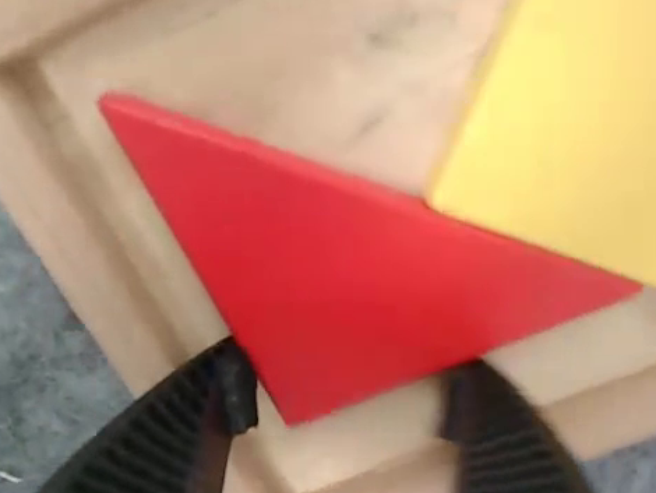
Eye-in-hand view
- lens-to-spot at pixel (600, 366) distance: 12.4cm
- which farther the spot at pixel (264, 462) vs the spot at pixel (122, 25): the spot at pixel (264, 462)
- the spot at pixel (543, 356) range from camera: 12.3cm
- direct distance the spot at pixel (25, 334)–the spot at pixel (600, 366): 11.2cm
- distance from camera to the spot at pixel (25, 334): 12.1cm
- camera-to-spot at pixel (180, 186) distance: 10.5cm
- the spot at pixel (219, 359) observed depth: 11.1cm
